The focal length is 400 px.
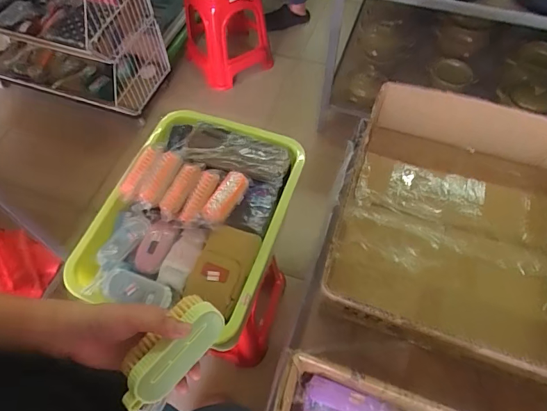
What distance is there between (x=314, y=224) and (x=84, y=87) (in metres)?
1.428

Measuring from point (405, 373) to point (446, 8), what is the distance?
42.71 inches

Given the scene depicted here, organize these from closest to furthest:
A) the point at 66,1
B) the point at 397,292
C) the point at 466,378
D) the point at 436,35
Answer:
1. the point at 466,378
2. the point at 397,292
3. the point at 436,35
4. the point at 66,1

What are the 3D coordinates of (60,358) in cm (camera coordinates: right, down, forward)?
(-23.3, 16.7, 43.1)

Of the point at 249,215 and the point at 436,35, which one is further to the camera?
the point at 436,35

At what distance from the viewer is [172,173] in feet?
2.904

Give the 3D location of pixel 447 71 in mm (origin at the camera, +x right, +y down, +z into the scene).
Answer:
(658, -506, 1494)

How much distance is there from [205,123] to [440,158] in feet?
1.795

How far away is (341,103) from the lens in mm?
1741

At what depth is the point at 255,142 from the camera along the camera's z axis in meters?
0.906

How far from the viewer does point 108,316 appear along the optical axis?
0.434 m

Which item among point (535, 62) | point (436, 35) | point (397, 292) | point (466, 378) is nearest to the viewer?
point (466, 378)

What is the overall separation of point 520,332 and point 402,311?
20.5 cm

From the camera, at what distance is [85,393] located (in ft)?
1.444

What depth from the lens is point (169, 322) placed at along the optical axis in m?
0.436

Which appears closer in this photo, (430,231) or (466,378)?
(466,378)

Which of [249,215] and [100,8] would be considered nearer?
[249,215]

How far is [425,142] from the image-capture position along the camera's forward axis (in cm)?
86.8

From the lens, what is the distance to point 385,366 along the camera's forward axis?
686 mm

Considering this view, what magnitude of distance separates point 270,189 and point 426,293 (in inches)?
14.68

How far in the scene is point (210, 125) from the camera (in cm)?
95.3

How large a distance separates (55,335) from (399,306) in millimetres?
591

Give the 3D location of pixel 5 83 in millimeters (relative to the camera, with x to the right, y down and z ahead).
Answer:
(-1374, -625, 2015)
